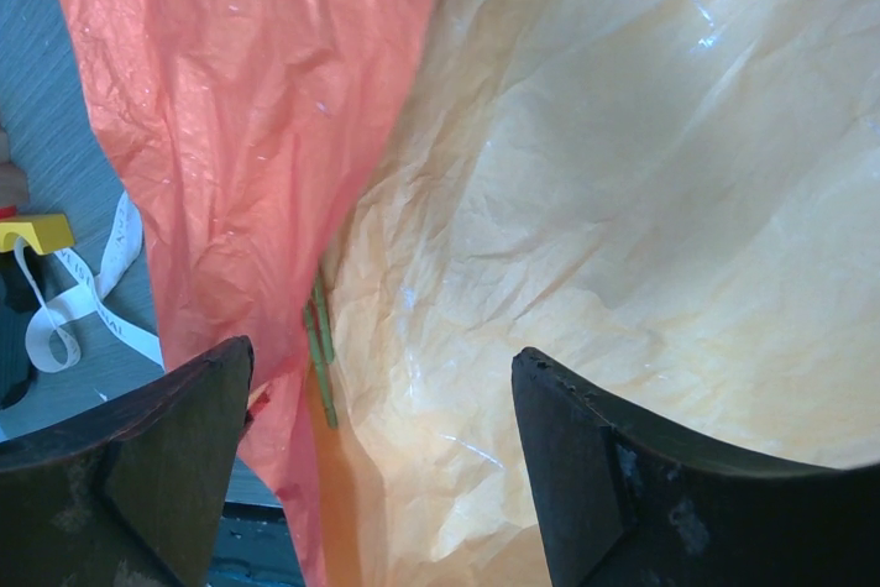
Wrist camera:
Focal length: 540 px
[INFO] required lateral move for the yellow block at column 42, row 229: Left
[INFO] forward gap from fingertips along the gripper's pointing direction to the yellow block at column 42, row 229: 7.8 inches
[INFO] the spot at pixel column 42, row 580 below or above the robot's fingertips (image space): Below
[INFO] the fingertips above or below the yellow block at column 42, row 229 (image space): Below
